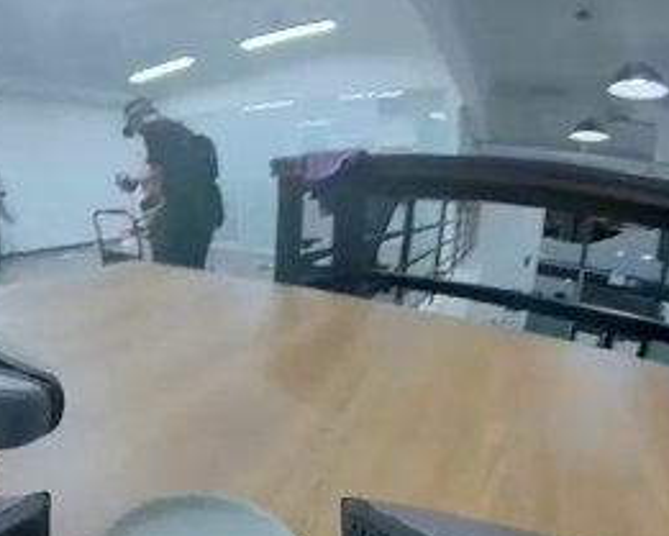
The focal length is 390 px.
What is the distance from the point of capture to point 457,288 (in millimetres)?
795

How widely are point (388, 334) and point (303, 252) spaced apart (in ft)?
1.496

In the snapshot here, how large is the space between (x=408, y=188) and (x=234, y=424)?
2.040ft

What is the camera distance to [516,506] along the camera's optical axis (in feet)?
0.782

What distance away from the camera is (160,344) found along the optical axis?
42.6 cm

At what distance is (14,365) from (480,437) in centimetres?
34.1

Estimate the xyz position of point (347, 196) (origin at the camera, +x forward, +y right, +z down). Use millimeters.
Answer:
(824, 29, -147)

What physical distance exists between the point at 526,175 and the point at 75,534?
800 mm

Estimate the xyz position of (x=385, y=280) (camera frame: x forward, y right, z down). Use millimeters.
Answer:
(866, 110, 27)

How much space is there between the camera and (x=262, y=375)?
380 mm

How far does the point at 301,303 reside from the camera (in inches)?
25.68

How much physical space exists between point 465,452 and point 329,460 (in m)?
0.111

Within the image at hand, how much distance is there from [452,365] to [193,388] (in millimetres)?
300

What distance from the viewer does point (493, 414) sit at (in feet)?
1.191

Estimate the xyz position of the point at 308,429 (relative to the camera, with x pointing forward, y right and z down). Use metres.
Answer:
(0.299, -0.015, 0.129)

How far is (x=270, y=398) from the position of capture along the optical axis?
0.340 m

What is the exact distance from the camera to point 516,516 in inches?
8.99

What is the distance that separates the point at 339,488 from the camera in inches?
9.23
